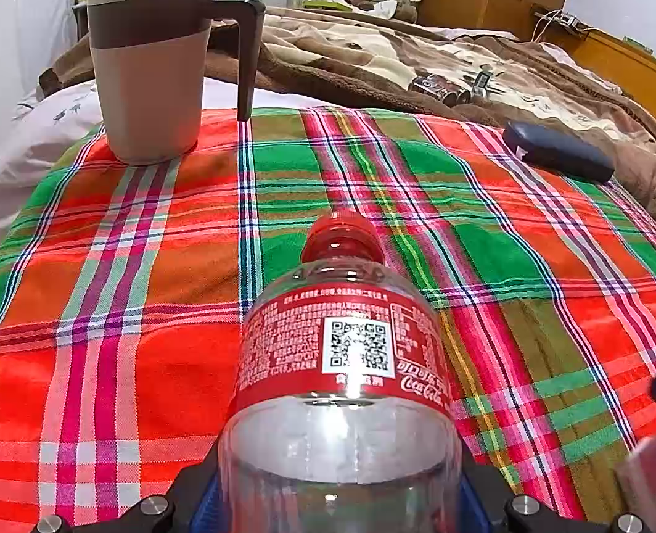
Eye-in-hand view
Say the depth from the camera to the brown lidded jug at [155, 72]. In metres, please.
Seen from the camera, the brown lidded jug at [155, 72] lies at a depth of 0.20m.
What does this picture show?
A gripper at the bottom of the view is at a clear plastic bottle with a red label, over a colourful plaid cloth with a mug, a dark case and rumpled blankets behind it.
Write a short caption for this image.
A plastic bottle in front of a bright checked cloth.
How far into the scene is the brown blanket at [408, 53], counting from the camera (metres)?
The brown blanket at [408, 53] lies at roughly 0.97m from the camera.
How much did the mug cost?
The photo can't tell us that.
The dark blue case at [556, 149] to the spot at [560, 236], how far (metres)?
In the real scene, the dark blue case at [556, 149] and the spot at [560, 236] are separated by 0.14m, point to point.
